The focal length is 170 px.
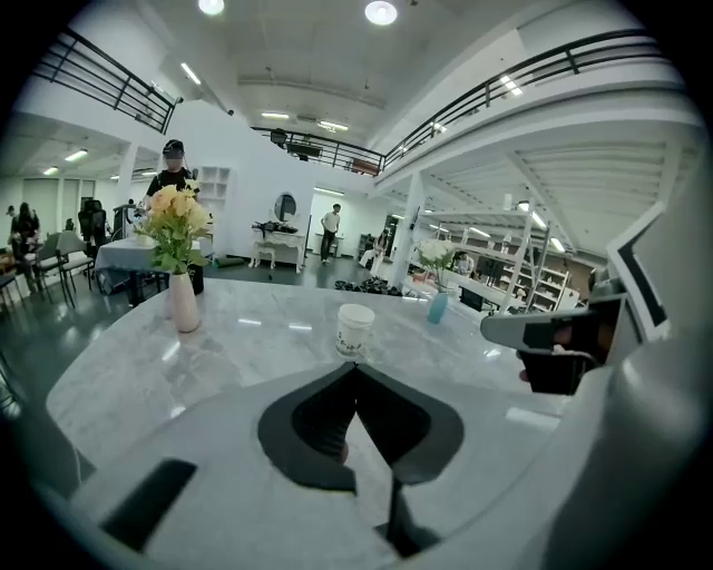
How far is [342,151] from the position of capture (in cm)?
430.7

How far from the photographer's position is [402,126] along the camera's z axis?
3557 mm

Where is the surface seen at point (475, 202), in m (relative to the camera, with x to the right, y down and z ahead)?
(3.087, -2.064, 3.640)

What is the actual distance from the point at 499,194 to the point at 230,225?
18.394 feet

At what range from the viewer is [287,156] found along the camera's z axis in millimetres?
2855

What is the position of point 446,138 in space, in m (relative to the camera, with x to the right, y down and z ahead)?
(1.293, -2.069, 1.837)

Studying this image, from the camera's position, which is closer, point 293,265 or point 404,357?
point 404,357

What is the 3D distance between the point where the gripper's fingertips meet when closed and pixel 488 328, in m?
0.112

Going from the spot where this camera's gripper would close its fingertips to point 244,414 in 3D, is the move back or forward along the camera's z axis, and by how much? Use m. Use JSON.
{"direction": "forward", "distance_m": 0.060}

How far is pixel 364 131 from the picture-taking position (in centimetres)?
430.6

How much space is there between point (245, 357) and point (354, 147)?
5822 mm

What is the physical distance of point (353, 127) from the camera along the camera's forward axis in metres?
4.167

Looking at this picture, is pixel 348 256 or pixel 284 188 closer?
pixel 284 188

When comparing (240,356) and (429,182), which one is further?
(429,182)

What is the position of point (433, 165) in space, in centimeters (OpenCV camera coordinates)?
(129.3, -194.8, 236.4)

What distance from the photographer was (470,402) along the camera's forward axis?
0.258 metres

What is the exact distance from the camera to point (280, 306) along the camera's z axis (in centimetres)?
48.2

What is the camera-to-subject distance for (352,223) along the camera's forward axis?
5.314 meters

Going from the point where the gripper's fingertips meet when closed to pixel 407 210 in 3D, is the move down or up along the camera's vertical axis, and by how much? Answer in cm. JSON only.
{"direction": "up", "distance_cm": 135.3}

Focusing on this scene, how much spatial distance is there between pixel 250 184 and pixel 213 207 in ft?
2.808

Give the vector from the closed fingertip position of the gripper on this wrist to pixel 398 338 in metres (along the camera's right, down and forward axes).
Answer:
(0.108, 0.111, 0.343)

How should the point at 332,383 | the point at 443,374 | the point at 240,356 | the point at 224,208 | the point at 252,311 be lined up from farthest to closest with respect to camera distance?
the point at 224,208, the point at 252,311, the point at 443,374, the point at 240,356, the point at 332,383

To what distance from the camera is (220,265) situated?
8.339ft

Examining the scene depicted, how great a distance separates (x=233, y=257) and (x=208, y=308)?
3427mm

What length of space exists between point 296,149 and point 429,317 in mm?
5512

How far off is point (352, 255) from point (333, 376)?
556.8cm

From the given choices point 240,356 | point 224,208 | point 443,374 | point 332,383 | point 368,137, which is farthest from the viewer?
point 368,137
